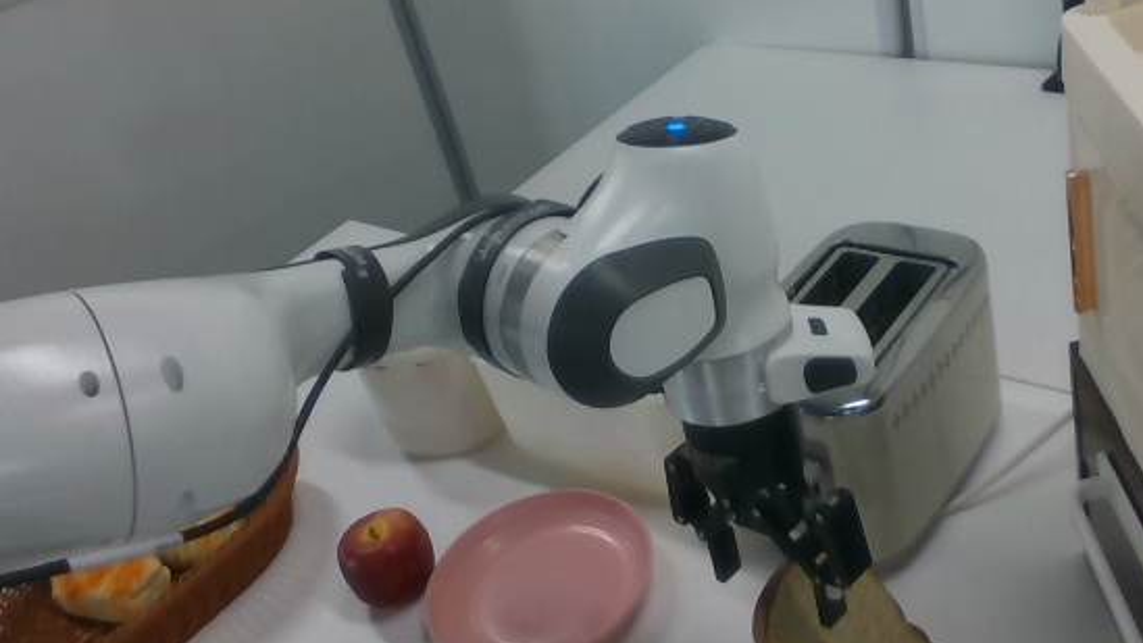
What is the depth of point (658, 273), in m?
0.662
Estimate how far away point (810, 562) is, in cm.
80.2
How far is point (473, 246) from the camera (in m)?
0.713
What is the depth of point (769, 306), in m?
0.737
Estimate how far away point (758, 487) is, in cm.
78.0
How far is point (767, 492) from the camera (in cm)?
80.0
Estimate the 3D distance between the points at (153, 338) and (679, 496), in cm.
43.6
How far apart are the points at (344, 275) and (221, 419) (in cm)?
17.0
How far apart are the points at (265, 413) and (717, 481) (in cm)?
32.7
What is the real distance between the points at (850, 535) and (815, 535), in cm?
3.3
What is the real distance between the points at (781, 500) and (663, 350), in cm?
17.5
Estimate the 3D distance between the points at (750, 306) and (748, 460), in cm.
10.4
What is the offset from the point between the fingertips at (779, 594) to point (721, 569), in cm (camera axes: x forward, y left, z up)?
1.9, 3.9, 1.3
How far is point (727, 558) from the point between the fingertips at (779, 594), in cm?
4.5
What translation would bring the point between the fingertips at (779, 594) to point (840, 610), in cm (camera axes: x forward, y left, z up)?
-4.6, -3.5, 0.0
